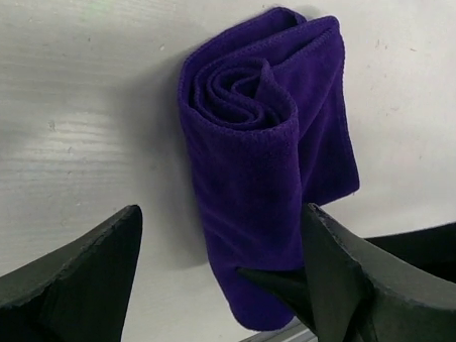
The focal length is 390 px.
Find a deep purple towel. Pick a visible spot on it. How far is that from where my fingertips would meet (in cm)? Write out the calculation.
Where the fingertips would meet: pixel (221, 208), depth ~ 14.8 cm
Deep purple towel: pixel (262, 102), depth ~ 19.7 cm
Forward = object depth - fingertip depth = 19.7 - 14.8 = 4.9 cm
Right of the fingertips ~ 1.8 cm
Down from the fingertips ~ -4.5 cm
Total distance = sqrt(forward**2 + right**2 + down**2) = sqrt(4.9**2 + 1.8**2 + (-4.5)**2) = 6.9 cm
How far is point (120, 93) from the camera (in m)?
0.200
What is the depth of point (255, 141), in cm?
17.3
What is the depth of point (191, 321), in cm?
28.7
